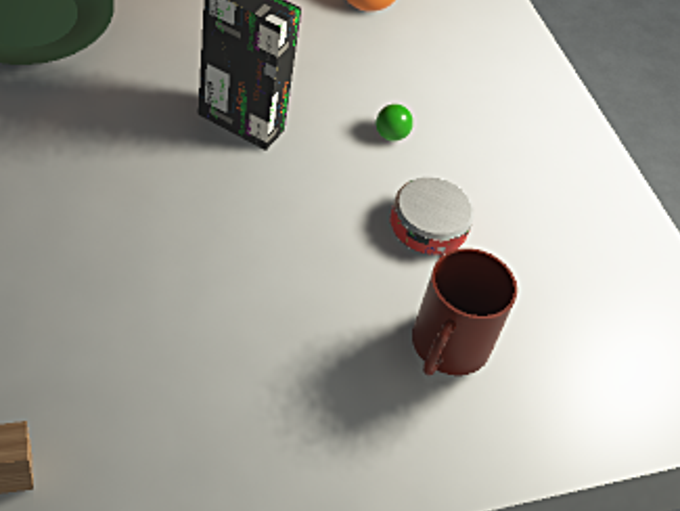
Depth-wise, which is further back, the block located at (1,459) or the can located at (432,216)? can
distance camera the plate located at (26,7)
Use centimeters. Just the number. 130.1
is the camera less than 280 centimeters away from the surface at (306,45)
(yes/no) Yes
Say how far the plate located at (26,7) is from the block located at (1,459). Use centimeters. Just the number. 63.7
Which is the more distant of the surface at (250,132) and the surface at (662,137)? surface at (662,137)
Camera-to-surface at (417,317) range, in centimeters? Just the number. 107.5
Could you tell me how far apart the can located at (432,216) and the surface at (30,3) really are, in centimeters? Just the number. 57.6
